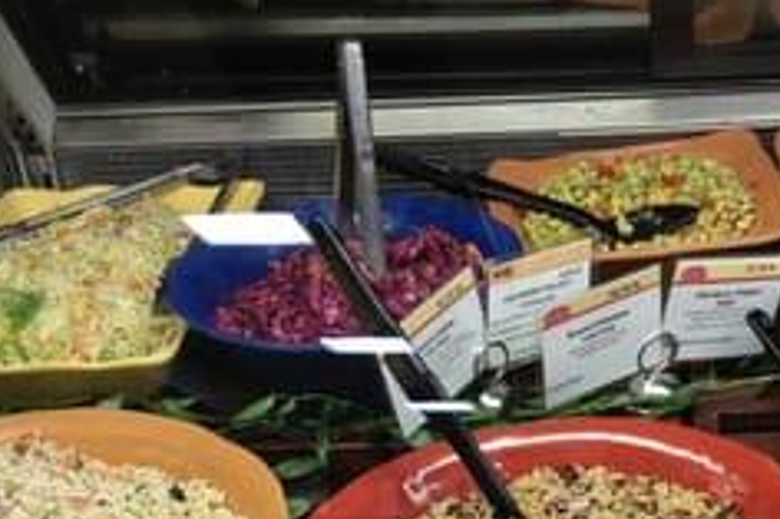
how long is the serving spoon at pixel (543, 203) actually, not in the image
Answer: about 0.26 m
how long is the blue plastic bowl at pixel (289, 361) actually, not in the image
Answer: about 0.28 m
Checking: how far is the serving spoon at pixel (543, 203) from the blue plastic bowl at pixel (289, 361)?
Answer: about 0.27 m
